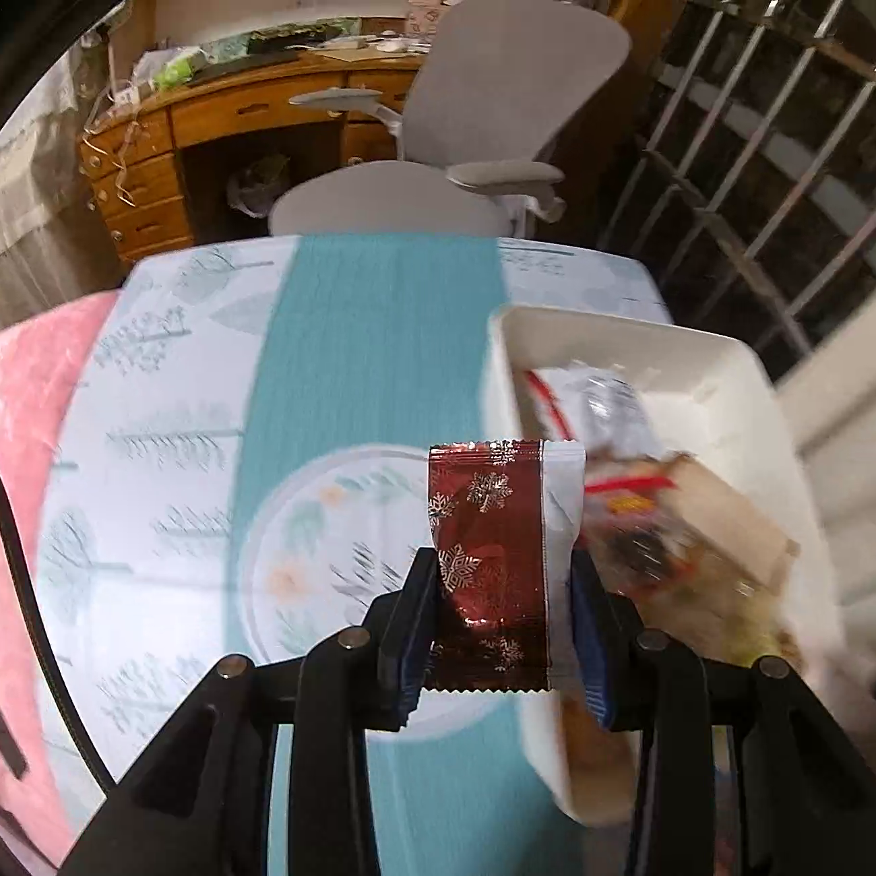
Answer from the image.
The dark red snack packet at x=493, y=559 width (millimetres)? ~34 mm
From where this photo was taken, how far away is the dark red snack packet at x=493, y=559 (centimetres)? ~10.1 cm
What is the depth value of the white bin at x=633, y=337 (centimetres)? ~30.8 cm
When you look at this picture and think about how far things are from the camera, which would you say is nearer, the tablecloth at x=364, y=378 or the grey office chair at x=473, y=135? The tablecloth
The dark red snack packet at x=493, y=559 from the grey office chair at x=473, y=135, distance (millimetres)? ~895 mm
